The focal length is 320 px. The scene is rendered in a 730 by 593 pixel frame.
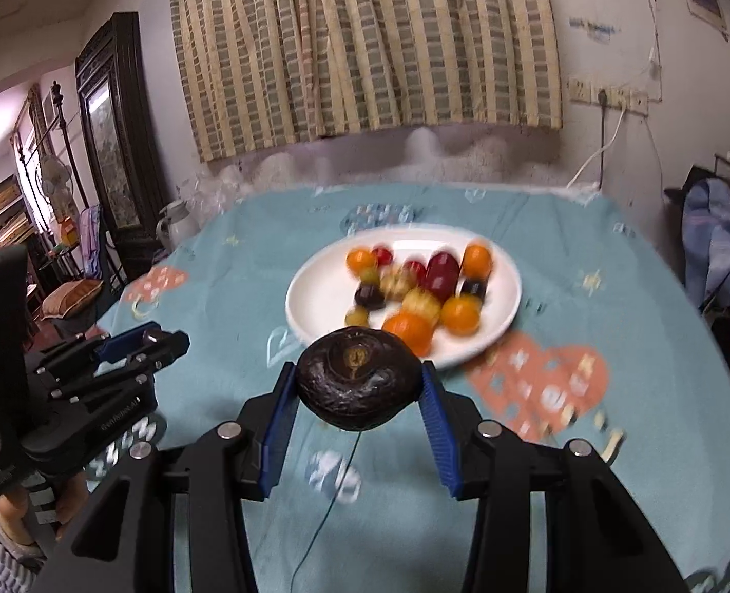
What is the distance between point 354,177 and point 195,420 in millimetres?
1088

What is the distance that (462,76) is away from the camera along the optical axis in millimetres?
771

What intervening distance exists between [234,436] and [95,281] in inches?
81.46

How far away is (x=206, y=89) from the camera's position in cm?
100.9

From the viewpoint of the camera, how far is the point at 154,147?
4.112 ft

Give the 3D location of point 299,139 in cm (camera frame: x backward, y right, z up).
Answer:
(-101.6, -23.4, 56.1)

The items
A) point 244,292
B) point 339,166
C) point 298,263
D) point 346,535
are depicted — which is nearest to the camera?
point 346,535

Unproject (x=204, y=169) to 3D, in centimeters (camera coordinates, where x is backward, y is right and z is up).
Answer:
(-131.0, -78.6, 61.9)

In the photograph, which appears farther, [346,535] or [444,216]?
[444,216]

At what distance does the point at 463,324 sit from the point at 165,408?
1.024ft

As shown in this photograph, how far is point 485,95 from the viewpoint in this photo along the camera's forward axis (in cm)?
74.0

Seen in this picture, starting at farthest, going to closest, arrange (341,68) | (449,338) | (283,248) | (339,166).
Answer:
(339,166) → (341,68) → (283,248) → (449,338)

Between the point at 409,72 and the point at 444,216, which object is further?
the point at 409,72

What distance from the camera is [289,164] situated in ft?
3.94

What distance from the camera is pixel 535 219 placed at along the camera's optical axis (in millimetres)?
453

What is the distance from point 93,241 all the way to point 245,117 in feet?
4.12

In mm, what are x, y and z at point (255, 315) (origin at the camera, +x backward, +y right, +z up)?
(-376, -136, -24)

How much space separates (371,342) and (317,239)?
42.0 cm

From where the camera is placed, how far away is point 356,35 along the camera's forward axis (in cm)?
72.1

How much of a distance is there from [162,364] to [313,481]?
5.27 inches

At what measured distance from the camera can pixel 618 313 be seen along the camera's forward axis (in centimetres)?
26.0

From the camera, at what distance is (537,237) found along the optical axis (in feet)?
1.34
